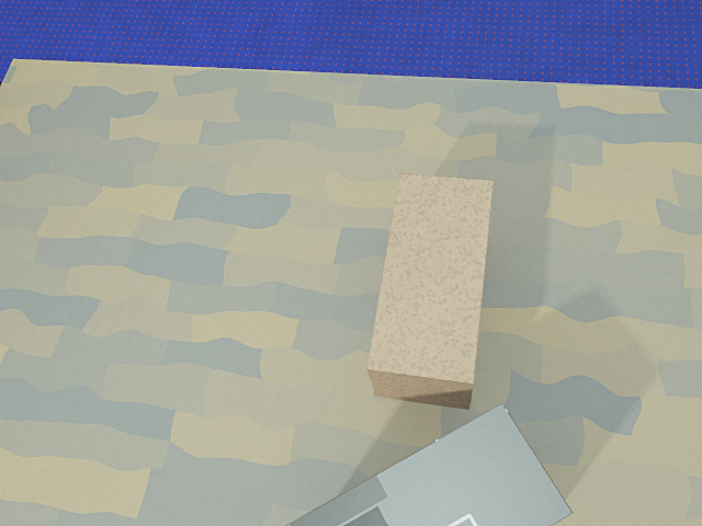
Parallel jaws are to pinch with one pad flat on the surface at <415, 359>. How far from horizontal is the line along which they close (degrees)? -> 90°.
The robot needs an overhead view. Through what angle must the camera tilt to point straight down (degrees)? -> 26°.
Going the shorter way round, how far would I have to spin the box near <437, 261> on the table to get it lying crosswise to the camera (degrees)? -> 80°.
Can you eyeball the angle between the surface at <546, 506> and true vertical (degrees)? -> 90°.
